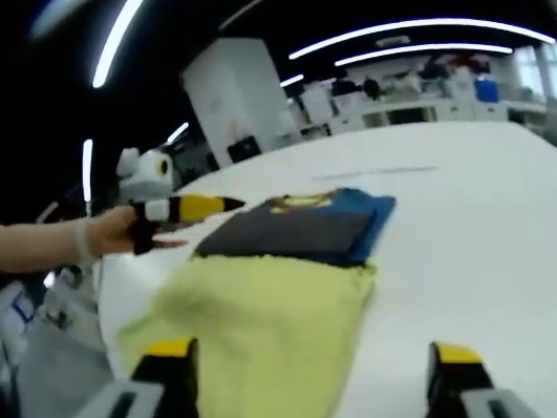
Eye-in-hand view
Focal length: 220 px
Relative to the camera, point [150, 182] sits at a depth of 25.8 centimetres.
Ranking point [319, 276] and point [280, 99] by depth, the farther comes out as point [280, 99].
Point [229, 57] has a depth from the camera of 247.9 centimetres.
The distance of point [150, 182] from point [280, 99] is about 338.4 centimetres.
